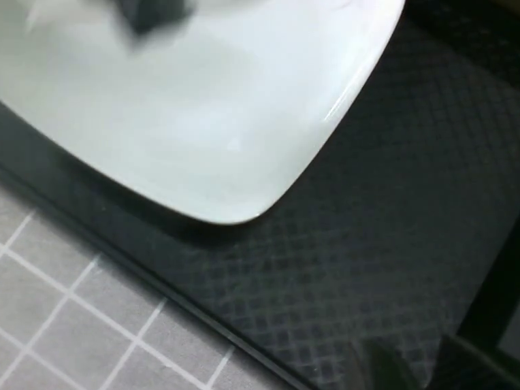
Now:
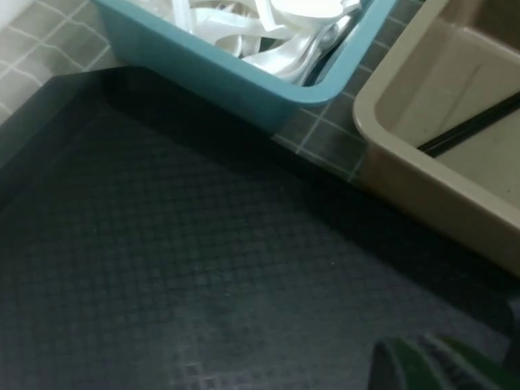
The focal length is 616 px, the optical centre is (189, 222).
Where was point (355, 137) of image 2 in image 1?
out of view
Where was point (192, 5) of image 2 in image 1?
out of view
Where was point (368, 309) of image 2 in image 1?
[416, 86]
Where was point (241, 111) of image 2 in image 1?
out of view
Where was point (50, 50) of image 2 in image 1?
out of view
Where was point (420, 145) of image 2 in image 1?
out of view
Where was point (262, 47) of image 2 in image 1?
out of view
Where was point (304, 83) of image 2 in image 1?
out of view
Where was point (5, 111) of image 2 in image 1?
out of view
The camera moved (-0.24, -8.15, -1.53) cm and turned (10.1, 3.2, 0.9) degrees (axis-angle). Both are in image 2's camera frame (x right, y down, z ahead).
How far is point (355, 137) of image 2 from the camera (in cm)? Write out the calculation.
Same point in image 1: out of view, so can't triangulate
Depth ≈ 52.9 cm
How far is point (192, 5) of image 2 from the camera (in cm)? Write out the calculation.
Same point in image 1: out of view, so can't triangulate
Depth ≈ 52.4 cm
